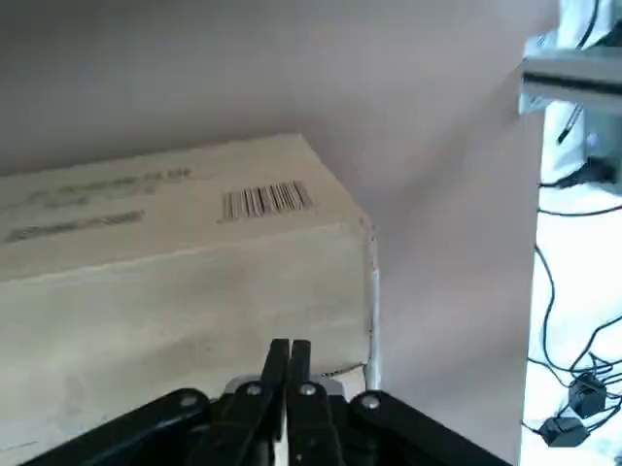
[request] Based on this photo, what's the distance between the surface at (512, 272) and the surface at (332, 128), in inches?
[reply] roughly 13.8 inches
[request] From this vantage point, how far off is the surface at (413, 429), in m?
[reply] roughly 0.091 metres
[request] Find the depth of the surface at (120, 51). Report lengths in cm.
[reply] roughly 30.8 centimetres
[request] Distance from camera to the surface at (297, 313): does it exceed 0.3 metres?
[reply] no
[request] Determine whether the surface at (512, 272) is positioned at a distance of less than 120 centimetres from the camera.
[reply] yes
